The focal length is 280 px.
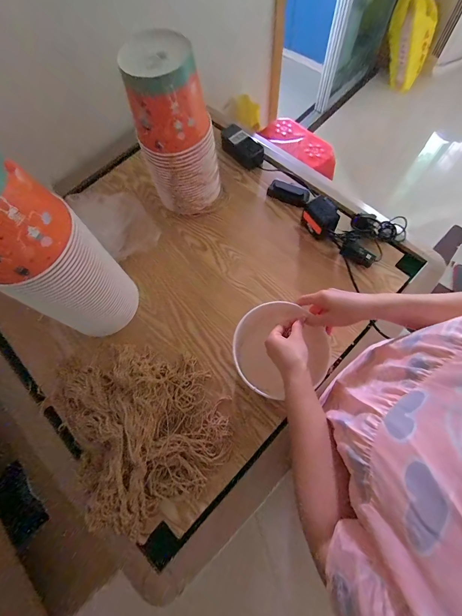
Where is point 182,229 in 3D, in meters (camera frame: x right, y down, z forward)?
(-0.121, -0.198, 0.718)

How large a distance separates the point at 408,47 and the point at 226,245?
2.046 meters

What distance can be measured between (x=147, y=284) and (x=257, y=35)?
3.973 ft

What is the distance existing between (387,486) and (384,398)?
9.5 cm

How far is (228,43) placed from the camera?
3.995 feet

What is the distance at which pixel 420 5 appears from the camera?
1482mm

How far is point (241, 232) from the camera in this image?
28.36 inches

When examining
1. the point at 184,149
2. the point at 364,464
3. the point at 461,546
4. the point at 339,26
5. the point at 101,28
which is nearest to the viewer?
the point at 461,546

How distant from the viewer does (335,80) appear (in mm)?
1879

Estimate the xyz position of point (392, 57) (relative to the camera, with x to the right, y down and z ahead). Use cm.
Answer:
(100.3, -155.3, 177.1)

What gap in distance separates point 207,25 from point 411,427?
1.575 meters

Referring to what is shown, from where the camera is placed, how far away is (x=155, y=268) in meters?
0.681

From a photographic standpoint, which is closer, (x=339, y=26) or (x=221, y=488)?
(x=221, y=488)

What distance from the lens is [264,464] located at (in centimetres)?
54.0

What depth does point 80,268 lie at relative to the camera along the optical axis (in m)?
0.479

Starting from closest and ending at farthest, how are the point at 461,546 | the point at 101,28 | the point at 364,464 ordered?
the point at 461,546
the point at 364,464
the point at 101,28

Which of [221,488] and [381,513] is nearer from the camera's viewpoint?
[381,513]

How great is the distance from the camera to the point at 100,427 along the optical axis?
515mm

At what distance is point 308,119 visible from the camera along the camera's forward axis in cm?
193.3

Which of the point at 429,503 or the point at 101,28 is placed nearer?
the point at 429,503

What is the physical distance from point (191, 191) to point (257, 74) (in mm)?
1081

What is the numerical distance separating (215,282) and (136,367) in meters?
0.253

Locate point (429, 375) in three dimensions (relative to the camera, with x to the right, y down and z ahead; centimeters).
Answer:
(20.3, 6.9, 29.2)
